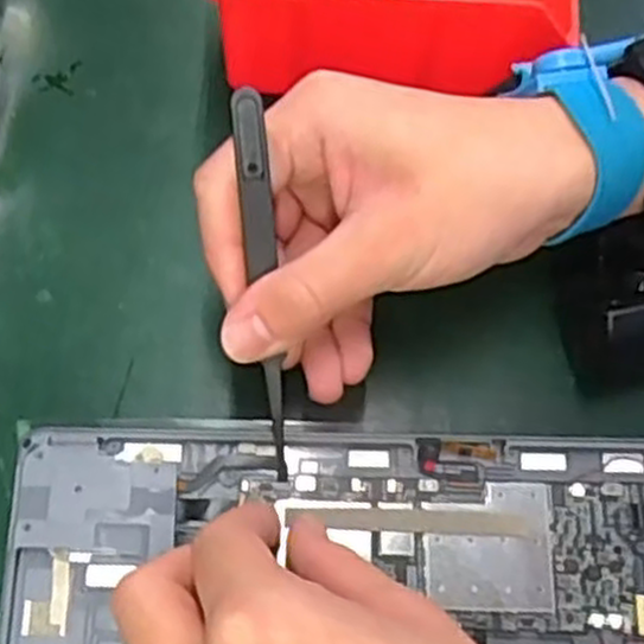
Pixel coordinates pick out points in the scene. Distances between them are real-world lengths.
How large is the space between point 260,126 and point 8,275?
12.4 centimetres

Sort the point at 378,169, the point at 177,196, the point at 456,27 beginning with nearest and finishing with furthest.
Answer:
the point at 378,169, the point at 456,27, the point at 177,196

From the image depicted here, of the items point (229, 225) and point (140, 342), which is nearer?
point (229, 225)

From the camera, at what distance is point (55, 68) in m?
0.360

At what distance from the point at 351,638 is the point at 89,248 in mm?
198

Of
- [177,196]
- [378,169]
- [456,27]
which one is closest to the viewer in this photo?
[378,169]

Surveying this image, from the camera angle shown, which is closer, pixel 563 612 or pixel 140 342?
pixel 563 612

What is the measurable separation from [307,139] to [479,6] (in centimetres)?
8.4

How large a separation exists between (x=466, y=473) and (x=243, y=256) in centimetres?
9.8

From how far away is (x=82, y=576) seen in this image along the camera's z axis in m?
0.269

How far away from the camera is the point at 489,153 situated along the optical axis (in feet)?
0.852

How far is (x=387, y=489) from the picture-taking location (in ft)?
0.924

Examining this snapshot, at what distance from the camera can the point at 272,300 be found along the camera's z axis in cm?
25.7

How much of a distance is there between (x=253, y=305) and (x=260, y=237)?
0.022 m

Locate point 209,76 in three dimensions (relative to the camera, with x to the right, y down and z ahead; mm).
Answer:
(-46, -99, 363)

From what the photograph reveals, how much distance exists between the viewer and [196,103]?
36.0 cm

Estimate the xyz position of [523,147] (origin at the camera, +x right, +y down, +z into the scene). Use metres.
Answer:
(0.058, -0.050, 0.262)

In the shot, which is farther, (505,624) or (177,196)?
(177,196)

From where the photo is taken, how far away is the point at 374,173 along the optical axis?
0.261m

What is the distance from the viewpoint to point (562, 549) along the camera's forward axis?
27.8 cm

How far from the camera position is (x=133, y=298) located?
0.328m

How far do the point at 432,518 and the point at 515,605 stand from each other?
3.5 cm

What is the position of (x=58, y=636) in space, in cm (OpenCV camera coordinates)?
(-7.9, 9.4, 26.4)
